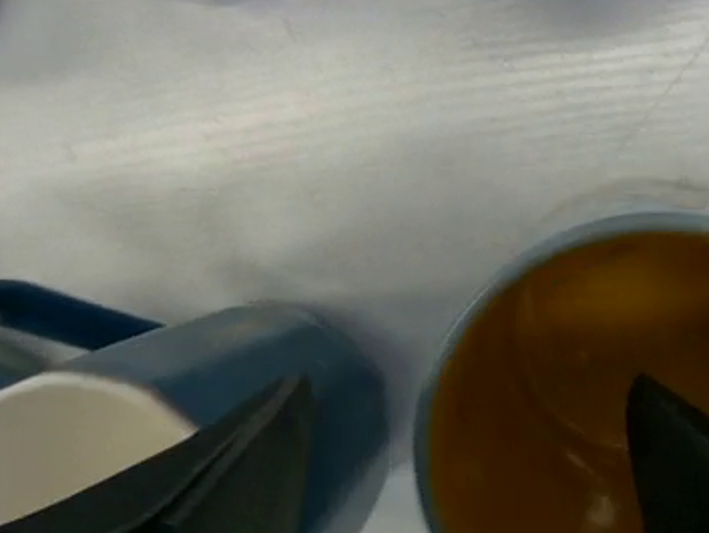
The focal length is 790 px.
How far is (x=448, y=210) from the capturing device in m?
0.245

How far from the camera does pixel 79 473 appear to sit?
0.179 metres

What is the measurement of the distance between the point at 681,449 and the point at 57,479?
0.440ft

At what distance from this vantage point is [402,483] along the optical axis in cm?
26.4

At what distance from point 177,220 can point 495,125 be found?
110 mm

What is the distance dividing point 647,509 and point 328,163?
157 millimetres

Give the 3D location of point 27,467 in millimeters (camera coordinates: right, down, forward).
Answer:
(-68, 43, 177)

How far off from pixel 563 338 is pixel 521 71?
0.081 m

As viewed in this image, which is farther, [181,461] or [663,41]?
[663,41]

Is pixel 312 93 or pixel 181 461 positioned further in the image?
pixel 312 93

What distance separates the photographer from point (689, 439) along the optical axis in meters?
0.103

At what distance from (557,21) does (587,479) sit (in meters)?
0.133

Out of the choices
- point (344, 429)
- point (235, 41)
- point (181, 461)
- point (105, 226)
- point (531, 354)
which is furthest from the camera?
point (105, 226)

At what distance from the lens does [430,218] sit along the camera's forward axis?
0.810 feet

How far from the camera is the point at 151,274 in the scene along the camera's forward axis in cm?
28.0

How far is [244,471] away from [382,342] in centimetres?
15.4

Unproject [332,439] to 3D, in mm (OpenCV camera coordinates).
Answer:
(-5, 43, 199)

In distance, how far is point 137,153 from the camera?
27.5cm

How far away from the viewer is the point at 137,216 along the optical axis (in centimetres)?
27.8

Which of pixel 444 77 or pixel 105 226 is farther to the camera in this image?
pixel 105 226

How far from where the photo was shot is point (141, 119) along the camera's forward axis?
27.2 cm

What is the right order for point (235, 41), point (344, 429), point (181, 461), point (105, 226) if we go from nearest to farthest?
point (181, 461)
point (344, 429)
point (235, 41)
point (105, 226)

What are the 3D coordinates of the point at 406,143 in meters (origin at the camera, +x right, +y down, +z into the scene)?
(0.017, -0.038, 0.246)
